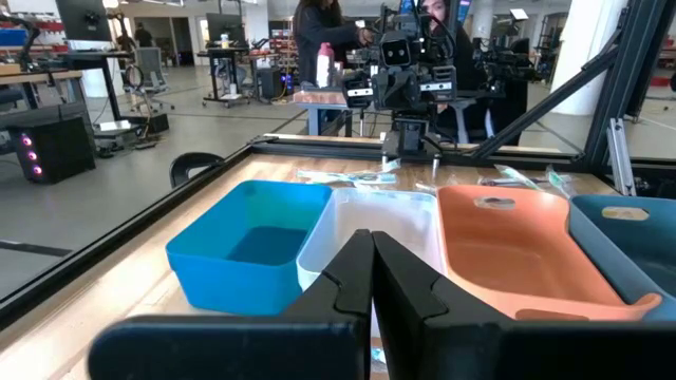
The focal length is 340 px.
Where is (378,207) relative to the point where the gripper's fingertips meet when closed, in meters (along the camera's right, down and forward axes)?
(0.039, -0.003, 0.334)

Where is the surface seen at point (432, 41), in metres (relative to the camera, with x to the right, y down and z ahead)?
(0.165, -0.275, 0.613)

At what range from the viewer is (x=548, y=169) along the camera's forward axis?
0.721 meters

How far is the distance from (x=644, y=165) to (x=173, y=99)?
5276 mm

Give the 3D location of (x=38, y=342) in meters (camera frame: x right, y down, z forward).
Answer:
(-0.273, 0.134, 0.307)

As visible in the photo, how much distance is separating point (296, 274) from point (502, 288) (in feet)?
0.714

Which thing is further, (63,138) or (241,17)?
(241,17)

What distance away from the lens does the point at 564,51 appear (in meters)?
3.404

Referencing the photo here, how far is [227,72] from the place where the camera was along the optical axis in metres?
4.679

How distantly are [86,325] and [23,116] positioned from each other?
354.4cm

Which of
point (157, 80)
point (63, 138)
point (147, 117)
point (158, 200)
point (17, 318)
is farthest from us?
point (157, 80)

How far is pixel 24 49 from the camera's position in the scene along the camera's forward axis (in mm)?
2189

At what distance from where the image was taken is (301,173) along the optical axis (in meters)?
0.697

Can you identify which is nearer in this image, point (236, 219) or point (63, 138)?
point (236, 219)

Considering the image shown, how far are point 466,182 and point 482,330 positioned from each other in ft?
2.222

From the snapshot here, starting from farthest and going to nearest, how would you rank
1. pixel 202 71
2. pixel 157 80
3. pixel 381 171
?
pixel 202 71, pixel 157 80, pixel 381 171

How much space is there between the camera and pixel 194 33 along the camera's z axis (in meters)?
4.530

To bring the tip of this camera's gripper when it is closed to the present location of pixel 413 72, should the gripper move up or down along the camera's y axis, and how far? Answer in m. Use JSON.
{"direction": "up", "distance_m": 0.207}

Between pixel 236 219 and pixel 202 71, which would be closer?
pixel 236 219

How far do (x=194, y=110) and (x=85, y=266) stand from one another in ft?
17.300

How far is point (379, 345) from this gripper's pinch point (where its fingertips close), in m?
0.214

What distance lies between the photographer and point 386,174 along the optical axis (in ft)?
2.239

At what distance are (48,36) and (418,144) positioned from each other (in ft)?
10.351

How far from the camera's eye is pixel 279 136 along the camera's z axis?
2.926 feet

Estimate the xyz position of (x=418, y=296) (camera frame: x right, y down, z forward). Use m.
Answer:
(0.015, 0.020, 0.066)

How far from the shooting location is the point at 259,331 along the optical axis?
0.115ft

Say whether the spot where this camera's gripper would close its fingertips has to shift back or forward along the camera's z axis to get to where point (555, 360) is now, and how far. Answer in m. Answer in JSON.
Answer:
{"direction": "back", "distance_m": 0.074}
